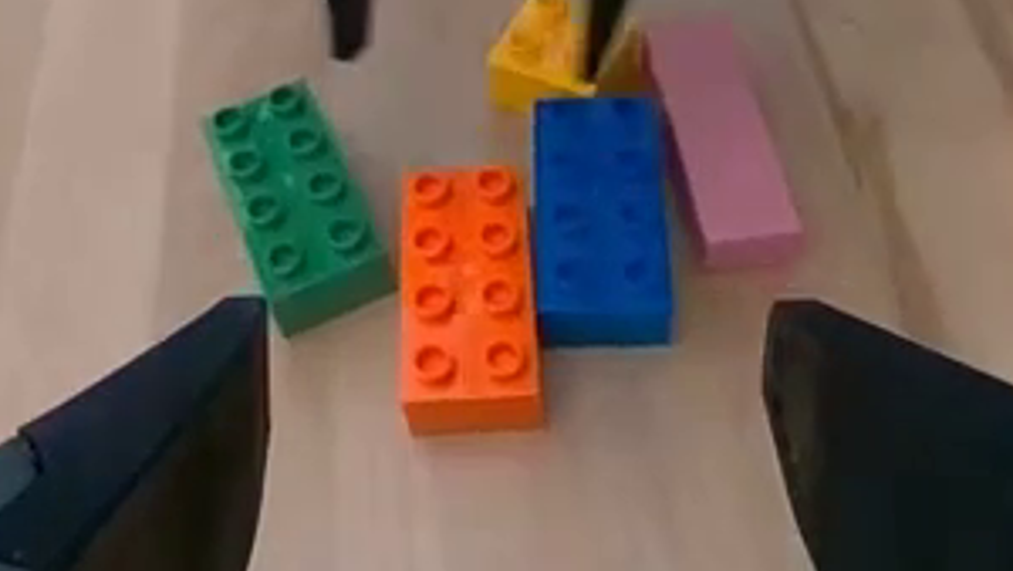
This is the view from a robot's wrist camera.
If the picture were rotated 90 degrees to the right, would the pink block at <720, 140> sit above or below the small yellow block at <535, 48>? below
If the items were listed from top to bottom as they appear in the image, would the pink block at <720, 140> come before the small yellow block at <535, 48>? no
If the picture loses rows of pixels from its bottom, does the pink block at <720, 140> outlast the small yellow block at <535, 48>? no
